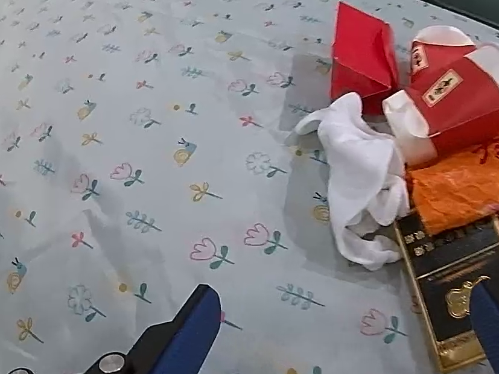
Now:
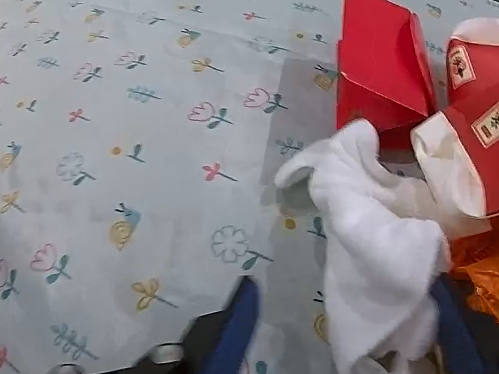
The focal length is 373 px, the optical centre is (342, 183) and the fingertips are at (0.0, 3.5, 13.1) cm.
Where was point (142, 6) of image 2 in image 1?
[183, 12]
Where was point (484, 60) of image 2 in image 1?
[435, 54]
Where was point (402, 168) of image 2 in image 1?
[377, 125]
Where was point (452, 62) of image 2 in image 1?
[413, 57]
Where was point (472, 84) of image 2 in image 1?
[425, 70]
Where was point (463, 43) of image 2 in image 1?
[421, 43]
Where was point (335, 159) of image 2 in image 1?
[332, 114]
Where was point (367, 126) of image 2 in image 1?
[354, 95]
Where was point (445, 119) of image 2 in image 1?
[405, 93]
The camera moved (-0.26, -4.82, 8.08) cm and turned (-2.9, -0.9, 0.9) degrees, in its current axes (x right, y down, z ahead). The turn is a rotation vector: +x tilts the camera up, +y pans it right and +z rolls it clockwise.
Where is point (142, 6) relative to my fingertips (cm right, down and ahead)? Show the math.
Same point in image 1: (183, 12)
Lens distortion: too large to triangulate
Depth: about 23.3 cm
Right of the camera: about -15.4 cm
Down from the camera: about -13.6 cm
Offset = (right, down, depth) - fingertips = (-15.4, -13.6, 23.3) - (0.0, 3.5, 13.1) = (-15.4, -17.1, 10.2) cm
Between the fingers? no
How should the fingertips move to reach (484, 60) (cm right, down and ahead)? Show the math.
Same point in image 1: (435, 54)
Lens distortion: too large to triangulate
Depth: about 19.4 cm
Right of the camera: about 8.1 cm
Down from the camera: about -7.1 cm
Offset = (right, down, depth) - fingertips = (8.1, -7.1, 19.4) - (0.0, 3.5, 13.1) = (8.1, -10.6, 6.3) cm
Between the fingers? no
